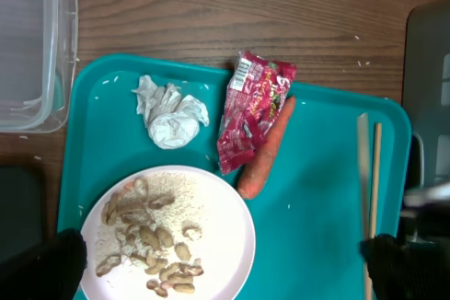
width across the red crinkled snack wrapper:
0.057 m
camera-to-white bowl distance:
0.317 m
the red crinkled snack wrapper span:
0.128 m
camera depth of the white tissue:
0.298 m
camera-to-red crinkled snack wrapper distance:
0.317 m
